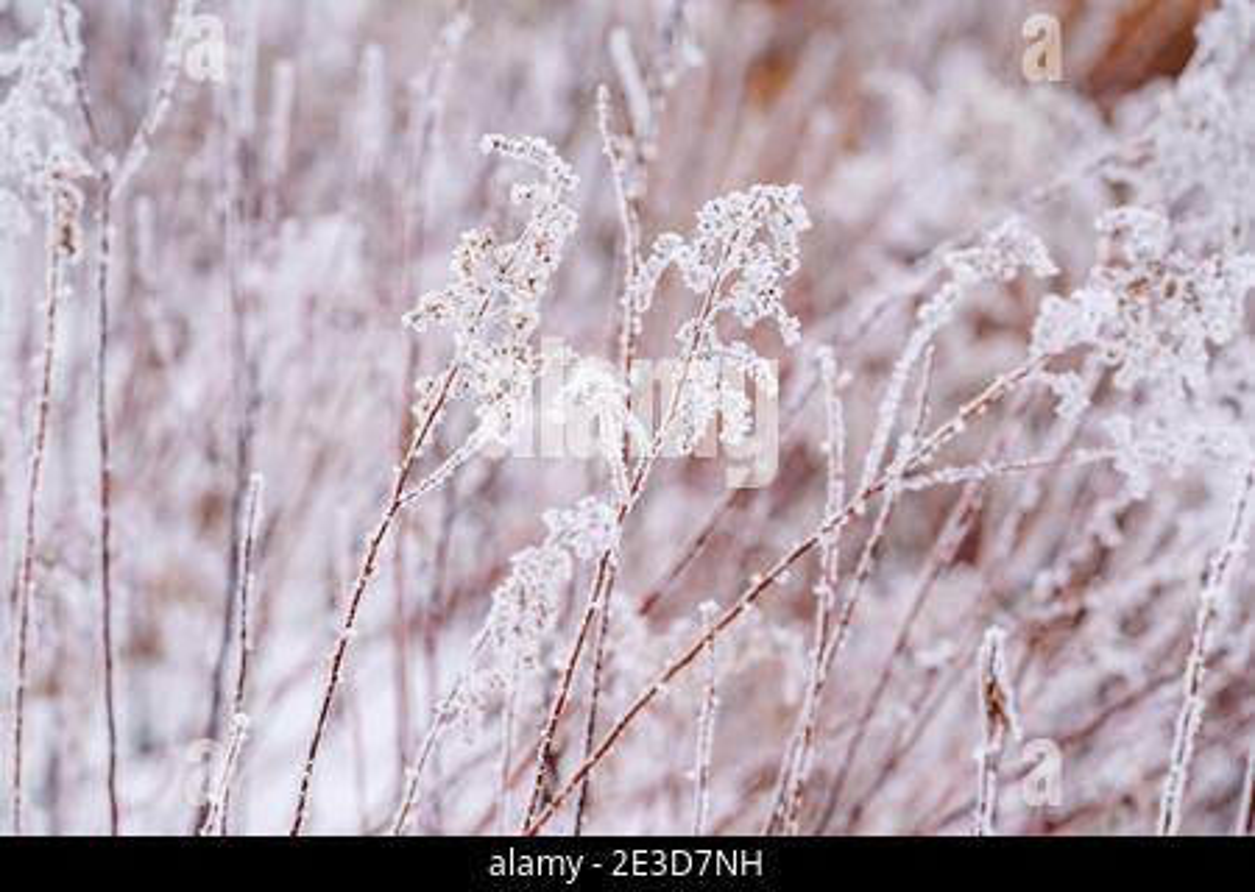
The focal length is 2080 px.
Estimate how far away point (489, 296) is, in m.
0.741
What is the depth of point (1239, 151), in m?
1.046
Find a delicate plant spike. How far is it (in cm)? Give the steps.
Location: (994, 726)
Edge pixels: (985, 834), (997, 628)
Size in pixels = √((997 - 985)² + (834 - 628)²) = 206 px
Actual size ≈ 8.5 cm
Distance from the camera = focal length · actual size / size in pixels = 2080 · 8.5 / 206 = 85.8 cm
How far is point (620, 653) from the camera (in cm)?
106.4
